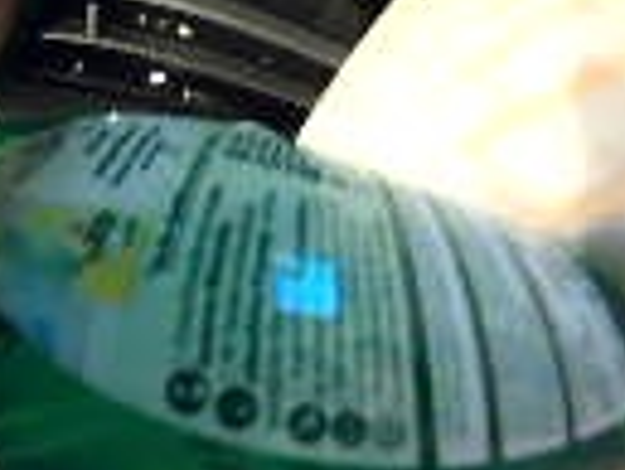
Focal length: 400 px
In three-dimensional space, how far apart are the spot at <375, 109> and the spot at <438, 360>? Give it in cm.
Straight line: 37.9 cm.
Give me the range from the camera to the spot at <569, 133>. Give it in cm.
It's about 14.3 cm away.
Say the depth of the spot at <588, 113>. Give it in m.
Its depth is about 0.134 m.
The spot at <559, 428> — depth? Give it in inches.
Approximately 2.4 in.
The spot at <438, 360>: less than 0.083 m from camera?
Yep.
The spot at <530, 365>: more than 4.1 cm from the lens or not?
Yep.
